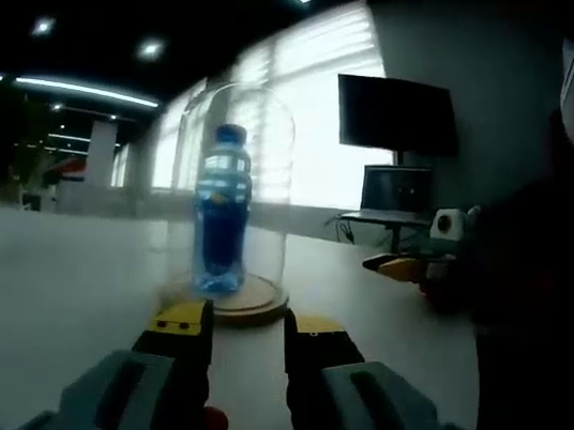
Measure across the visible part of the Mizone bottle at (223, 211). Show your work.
Real size ≈ 6.4 cm
Endpoints: (195, 210), (249, 212)
Apparent size = √((249 - 195)² + (212 - 210)²) = 54 px
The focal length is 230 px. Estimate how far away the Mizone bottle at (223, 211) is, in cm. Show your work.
Distance from the camera = focal length × real size / apparent size = 230 × 6.4 / 54 = 27.3 cm
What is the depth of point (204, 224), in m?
0.262
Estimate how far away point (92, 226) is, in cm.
69.3
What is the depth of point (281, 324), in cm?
22.8
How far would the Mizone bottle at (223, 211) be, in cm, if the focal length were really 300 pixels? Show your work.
Distance from the camera = focal length × real size / apparent size = 300 × 6.4 / 54 = 35.6 cm
